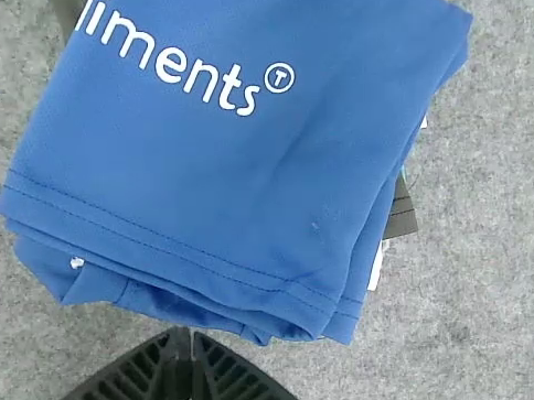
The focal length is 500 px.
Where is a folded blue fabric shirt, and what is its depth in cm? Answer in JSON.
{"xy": [235, 184], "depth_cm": 20.7}
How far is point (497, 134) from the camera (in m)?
0.31
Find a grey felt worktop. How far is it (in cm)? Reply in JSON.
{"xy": [512, 282], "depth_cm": 32.6}
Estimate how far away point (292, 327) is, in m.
0.20
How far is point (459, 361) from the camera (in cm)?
32.3
